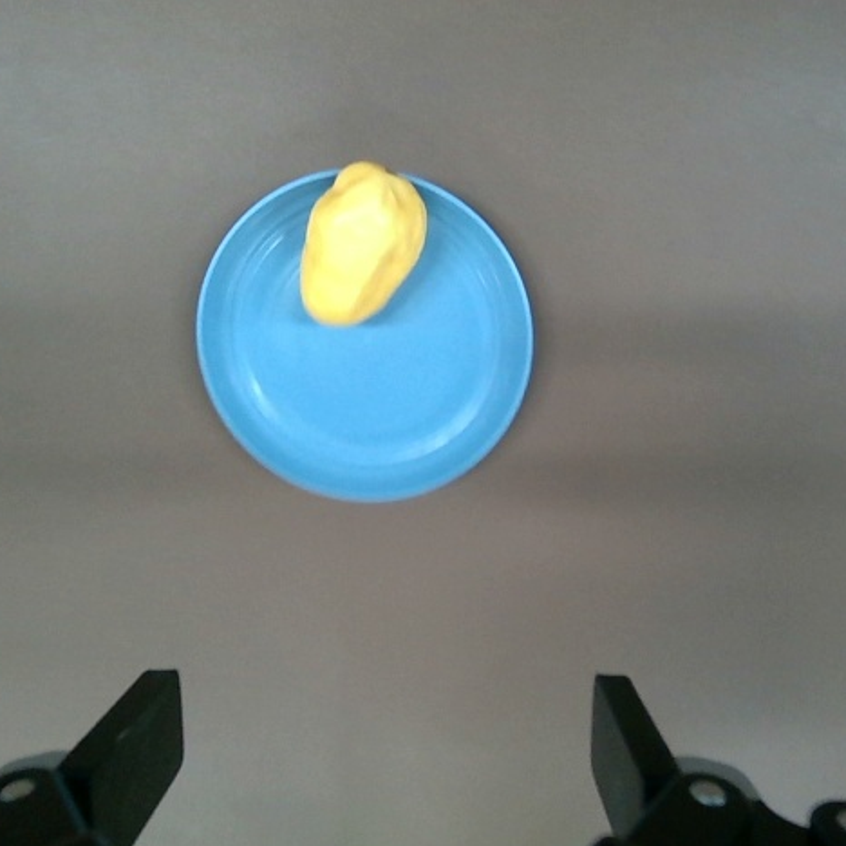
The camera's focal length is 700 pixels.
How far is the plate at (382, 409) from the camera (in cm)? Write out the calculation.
True span ≈ 19.9 cm
Edges: (197, 335), (532, 335)
Span in pixels = 532 - 197 = 335 px
Depth = focal length · true span / span in pixels = 700 · 19.9 / 335 = 41.6 cm
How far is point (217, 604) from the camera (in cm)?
50.0
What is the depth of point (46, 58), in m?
0.392
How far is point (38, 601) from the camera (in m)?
0.501
